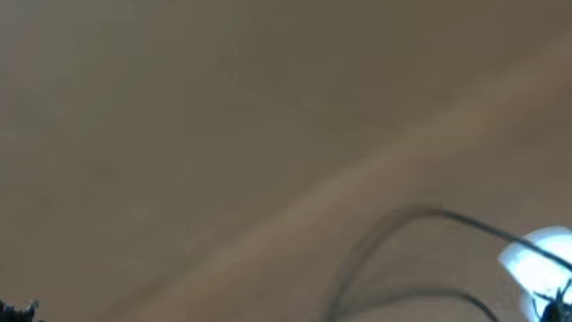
closer one (point (x=514, y=218), point (x=558, y=39)): point (x=514, y=218)
point (x=237, y=137) z distance from camera (cm): 63.9
camera range to point (x=537, y=144) (cm): 55.9
point (x=24, y=305) observed depth (cm): 70.4
point (x=456, y=116) depth (cm): 65.0
spatial distance point (x=456, y=116) to point (x=24, y=305) (cm): 61.6
